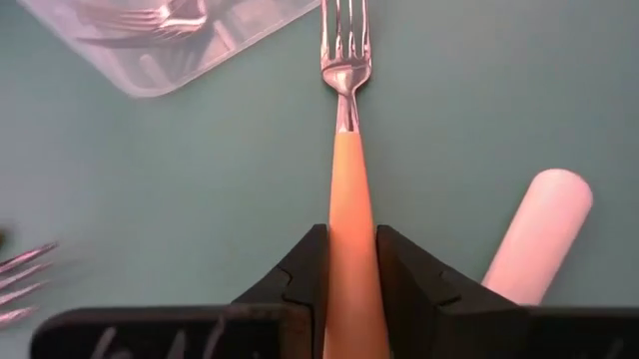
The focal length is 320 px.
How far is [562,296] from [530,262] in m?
0.013

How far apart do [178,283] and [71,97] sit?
11.4cm

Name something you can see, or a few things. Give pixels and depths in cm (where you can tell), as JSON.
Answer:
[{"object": "light orange fork", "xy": [348, 199], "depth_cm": 10.3}, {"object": "clear tray", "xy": [190, 40]}, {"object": "white fork handle", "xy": [535, 234], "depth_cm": 9.9}]

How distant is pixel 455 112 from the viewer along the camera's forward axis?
0.128 metres

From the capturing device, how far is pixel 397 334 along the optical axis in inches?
3.19

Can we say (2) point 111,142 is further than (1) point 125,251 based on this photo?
Yes

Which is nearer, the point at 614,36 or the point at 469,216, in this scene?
the point at 469,216

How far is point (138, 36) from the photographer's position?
0.466 ft

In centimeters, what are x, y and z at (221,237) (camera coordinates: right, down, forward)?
(-3.6, 1.9, 11.3)

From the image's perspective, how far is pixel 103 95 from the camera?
0.153m

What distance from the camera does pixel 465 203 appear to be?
110 millimetres

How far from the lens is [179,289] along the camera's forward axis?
10.6 centimetres

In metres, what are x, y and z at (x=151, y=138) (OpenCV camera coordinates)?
(-0.073, -0.019, 0.138)

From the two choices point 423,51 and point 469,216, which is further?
point 423,51

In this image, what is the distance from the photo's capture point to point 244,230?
11.4 cm

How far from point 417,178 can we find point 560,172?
4.7cm

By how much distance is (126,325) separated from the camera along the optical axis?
0.114 feet
